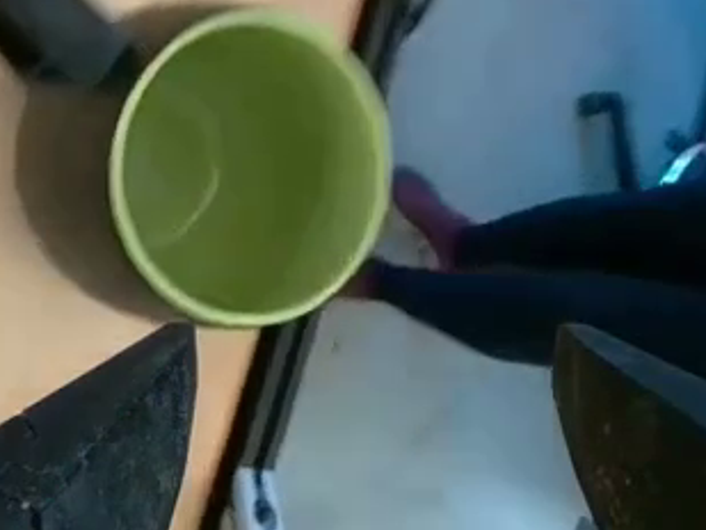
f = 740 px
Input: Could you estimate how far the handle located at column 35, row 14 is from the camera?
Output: 18.0 cm
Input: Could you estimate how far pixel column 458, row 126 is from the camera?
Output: 150.3 cm
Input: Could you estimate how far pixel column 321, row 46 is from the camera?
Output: 20.9 cm
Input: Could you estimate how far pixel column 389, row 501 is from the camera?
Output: 148.7 cm
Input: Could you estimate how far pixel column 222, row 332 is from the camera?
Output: 32.7 cm
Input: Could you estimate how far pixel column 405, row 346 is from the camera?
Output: 146.1 cm
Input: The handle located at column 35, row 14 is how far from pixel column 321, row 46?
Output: 7.7 cm
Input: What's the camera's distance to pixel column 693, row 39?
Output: 201.2 cm
